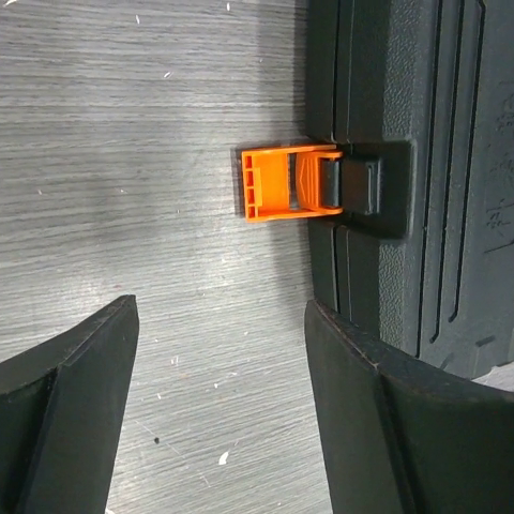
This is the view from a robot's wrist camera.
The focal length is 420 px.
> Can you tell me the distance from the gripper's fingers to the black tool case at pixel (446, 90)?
12.8 cm
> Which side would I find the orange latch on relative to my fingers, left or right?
right
